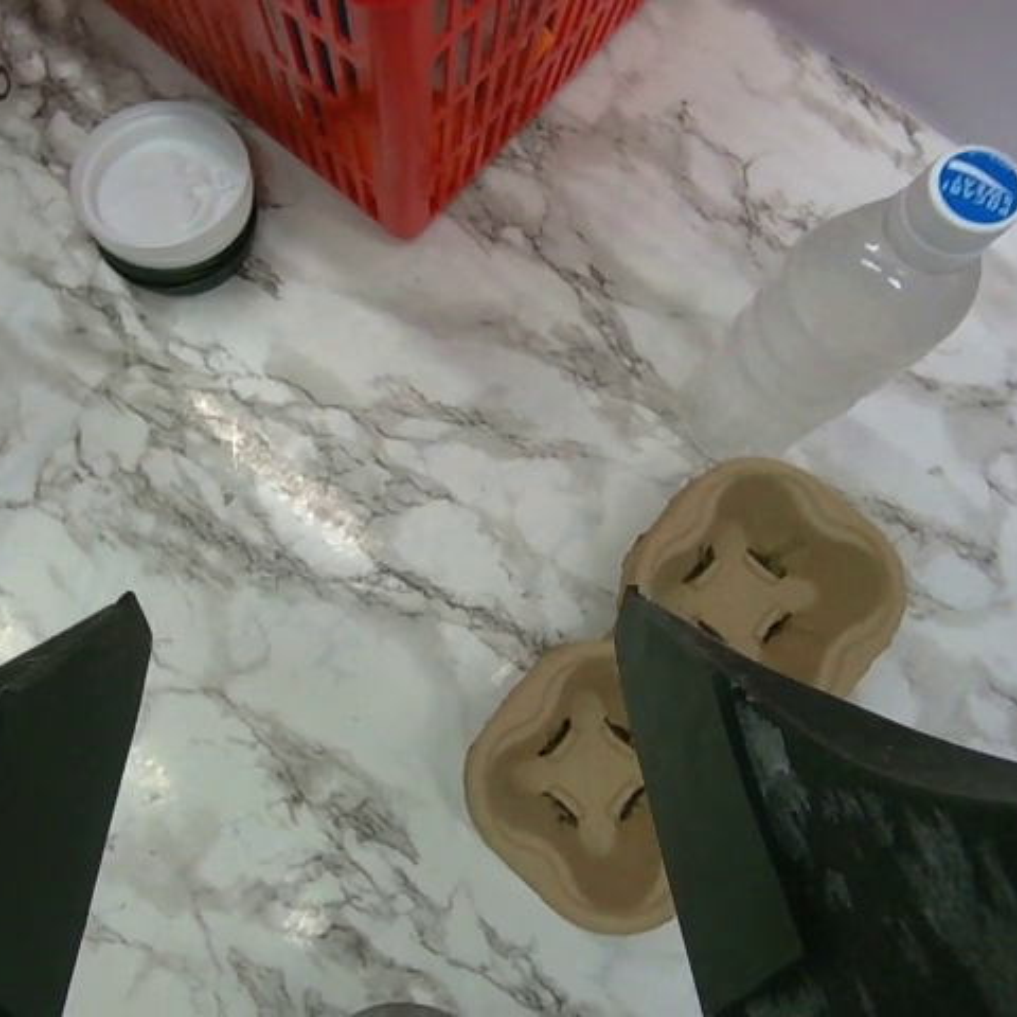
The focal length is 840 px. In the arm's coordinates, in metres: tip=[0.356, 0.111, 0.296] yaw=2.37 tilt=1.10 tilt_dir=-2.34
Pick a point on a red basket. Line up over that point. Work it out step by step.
Red basket: pixel (395, 96)
Where the gripper would land: (410, 679)
Error right in the picture ≈ 0.000 m
Error up in the picture ≈ 0.216 m
Picture right, in the arm's axes = (cos(yaw), sin(yaw)) = (cos(2.37), sin(2.37)) = (-0.717, 0.697)
Picture up, in the arm's axes = (-sin(yaw), cos(yaw)) = (-0.697, -0.717)
Move = error right × picture right + error up × picture up = 0.000 × (-0.717, 0.697) + 0.216 × (-0.697, -0.717) = (-0.151, -0.155) m
Target = tip + move = (0.356, 0.111) + (-0.151, -0.155) = (0.205, -0.044) m
Distance to move = √((-0.151)² + (-0.155)²) = 0.216 m
Lined up already (within 0.02 m)? 0.216 ≥ 0.02, so no
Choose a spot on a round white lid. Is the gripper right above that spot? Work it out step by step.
Round white lid: pixel (164, 189)
Where the gripper would land: (410, 679)
Error right in the picture ≈ -0.128 m
Error up in the picture ≈ 0.255 m
Picture right, in the arm's axes = (cos(yaw), sin(yaw)) = (cos(2.37), sin(2.37)) = (-0.717, 0.697)
Picture up, in the arm's axes = (-sin(yaw), cos(yaw)) = (-0.697, -0.717)
Move = error right × picture right + error up × picture up = -0.128 × (-0.717, 0.697) + 0.255 × (-0.697, -0.717) = (-0.086, -0.272) m
Target = tip + move = (0.356, 0.111) + (-0.086, -0.272) = (0.270, -0.161) m
Distance to move = √((-0.086)² + (-0.272)²) = 0.285 m
Lined up (within 0.02 m)? 0.285 ≥ 0.02, so no
